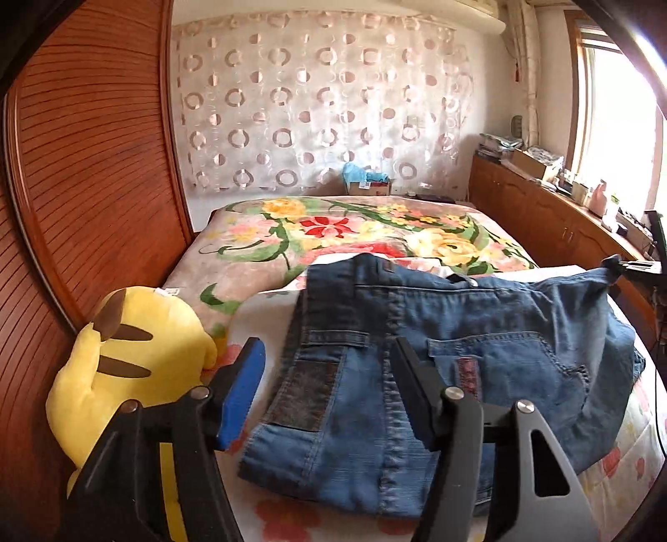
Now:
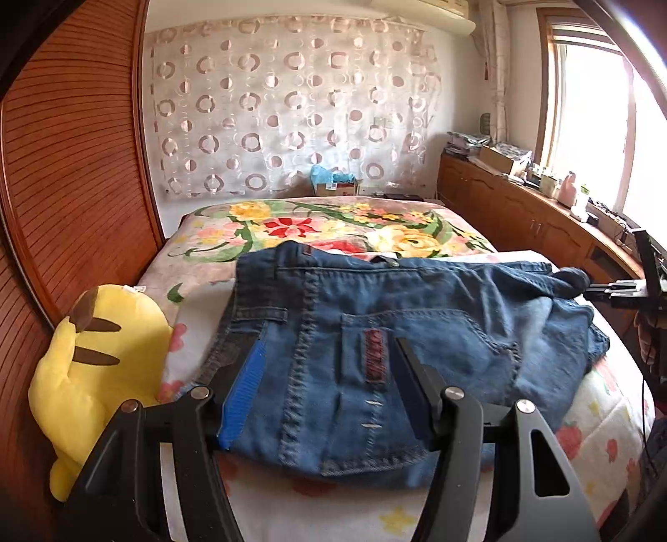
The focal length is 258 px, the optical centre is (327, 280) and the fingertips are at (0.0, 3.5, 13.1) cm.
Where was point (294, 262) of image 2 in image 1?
[375, 279]
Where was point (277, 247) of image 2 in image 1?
[352, 258]
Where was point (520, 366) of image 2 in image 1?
[589, 389]
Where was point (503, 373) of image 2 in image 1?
[577, 397]
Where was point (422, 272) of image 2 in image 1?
[498, 292]
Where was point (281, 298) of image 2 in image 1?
[361, 320]
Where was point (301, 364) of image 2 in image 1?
[396, 400]
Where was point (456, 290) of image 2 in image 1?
[532, 311]
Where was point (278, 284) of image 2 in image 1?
[357, 303]
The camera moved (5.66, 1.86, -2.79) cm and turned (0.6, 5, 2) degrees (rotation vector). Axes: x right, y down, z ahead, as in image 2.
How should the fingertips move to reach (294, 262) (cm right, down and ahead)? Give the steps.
Same point in image 1: (375, 279)
Lens distortion: small
Without the rotation = (375, 279) rotated by (-0.6, -5, -2) degrees = (352, 280)
Shift in x = 352 - 294 = 58 px
Pixels from centre = 352 - 327 = 25 px
Depth = (focal length * move right - pixels from centre * move ahead) / shift = (258 * 5.66 - 25 * (-2.79)) / 58 = (1460.28 - (-69.75)) / 58 = 1530.03 / 58 = 26.4 cm
Right of the camera = (x - centre x) * depth / focal length = (294 - 327) * 26.4 / 258 = -3.4 cm
Down from the camera = (y - centre y) * depth / focal length = (262 - 280) * 26.4 / 258 = -1.8 cm
From the fingertips = (right, down, depth) - fingertips = (-3.4, -1.8, 26.4) - (0.0, 3.5, 13.1) = (-3.4, -5.3, 13.3) cm
Between the fingers? no
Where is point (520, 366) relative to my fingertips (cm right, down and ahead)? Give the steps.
Same point in image 1: (589, 389)
Lens distortion: too large to triangulate
Estimated depth: about 16.5 cm
Right of the camera: about 16.4 cm
Down from the camera: about 7.3 cm
From the fingertips = (right, down, depth) - fingertips = (16.4, 7.3, 16.5) - (0.0, 3.5, 13.1) = (16.4, 3.8, 3.4) cm
Between the fingers? no
